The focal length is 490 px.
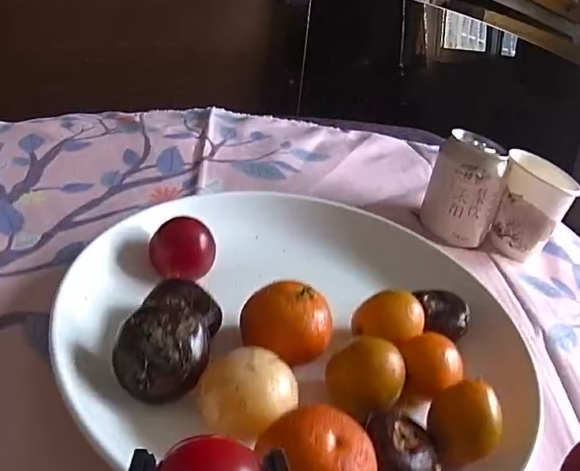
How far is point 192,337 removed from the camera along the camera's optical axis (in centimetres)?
19.6

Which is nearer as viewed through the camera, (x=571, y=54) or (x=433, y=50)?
(x=433, y=50)

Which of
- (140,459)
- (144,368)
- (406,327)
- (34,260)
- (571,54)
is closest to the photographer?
(140,459)

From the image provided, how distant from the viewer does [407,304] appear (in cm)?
25.0

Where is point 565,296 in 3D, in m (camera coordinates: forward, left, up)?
(0.375, -0.242, -0.038)

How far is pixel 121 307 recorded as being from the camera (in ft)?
0.81

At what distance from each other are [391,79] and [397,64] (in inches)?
1.60

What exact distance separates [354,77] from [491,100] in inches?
16.76

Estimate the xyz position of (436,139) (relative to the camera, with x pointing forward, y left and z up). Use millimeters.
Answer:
(674, -213, 145)

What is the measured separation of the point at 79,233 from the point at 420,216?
0.28 metres

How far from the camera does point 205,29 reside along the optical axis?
3.328 feet

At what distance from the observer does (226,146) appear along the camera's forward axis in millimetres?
474

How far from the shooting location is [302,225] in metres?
0.34

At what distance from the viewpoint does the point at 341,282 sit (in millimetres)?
317

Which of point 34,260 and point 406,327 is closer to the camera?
point 406,327

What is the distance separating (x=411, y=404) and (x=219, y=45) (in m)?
0.99

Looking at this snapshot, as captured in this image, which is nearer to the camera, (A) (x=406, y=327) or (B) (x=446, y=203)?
(A) (x=406, y=327)

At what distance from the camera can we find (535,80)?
1.24 metres

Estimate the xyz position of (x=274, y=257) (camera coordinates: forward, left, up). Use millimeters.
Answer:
(322, 10, -15)

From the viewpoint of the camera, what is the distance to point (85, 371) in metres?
0.19

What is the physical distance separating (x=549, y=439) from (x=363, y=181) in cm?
29.8

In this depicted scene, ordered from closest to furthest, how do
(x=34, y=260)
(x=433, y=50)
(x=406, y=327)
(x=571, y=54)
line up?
(x=406, y=327) < (x=34, y=260) < (x=433, y=50) < (x=571, y=54)

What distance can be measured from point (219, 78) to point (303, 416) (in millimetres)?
1013
